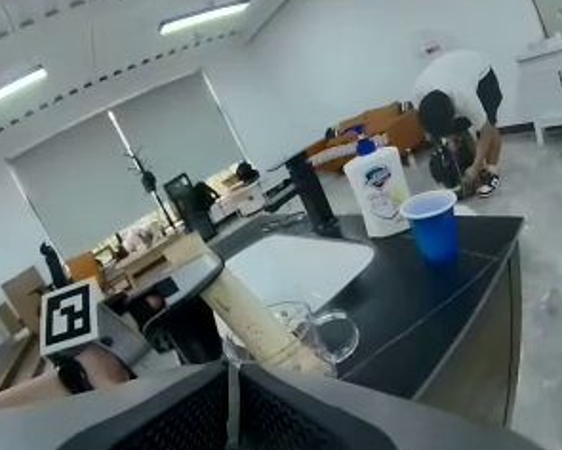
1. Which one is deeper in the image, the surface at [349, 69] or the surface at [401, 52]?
The surface at [349, 69].
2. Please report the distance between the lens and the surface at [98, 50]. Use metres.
Around 2.67 m.
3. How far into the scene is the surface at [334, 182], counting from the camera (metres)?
Around 4.01 m.
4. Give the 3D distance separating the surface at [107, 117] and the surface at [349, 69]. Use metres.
Around 3.56 m.
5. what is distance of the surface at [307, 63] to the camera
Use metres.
Around 4.02 m.
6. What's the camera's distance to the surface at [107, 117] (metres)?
Around 3.69 m.
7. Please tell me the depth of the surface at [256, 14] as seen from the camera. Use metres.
Around 4.01 m.
